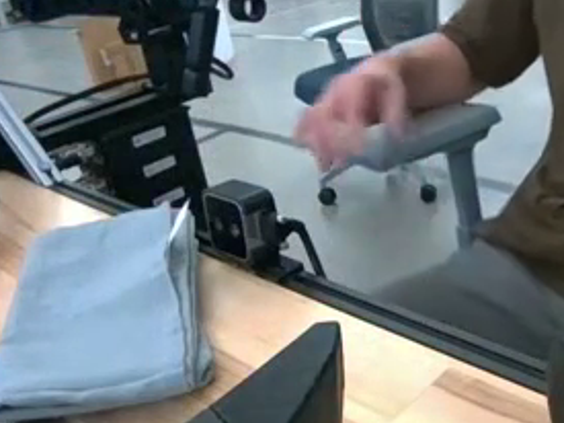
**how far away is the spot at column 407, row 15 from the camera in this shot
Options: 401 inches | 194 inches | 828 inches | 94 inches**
94 inches

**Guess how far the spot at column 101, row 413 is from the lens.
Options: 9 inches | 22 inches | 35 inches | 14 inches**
14 inches

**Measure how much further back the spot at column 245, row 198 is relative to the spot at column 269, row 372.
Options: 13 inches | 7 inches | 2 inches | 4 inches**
13 inches

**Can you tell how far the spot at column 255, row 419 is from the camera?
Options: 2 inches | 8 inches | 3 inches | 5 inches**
3 inches

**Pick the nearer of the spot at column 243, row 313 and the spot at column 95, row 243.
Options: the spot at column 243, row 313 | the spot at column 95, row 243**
the spot at column 243, row 313

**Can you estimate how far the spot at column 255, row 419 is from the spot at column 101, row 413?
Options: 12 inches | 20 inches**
12 inches

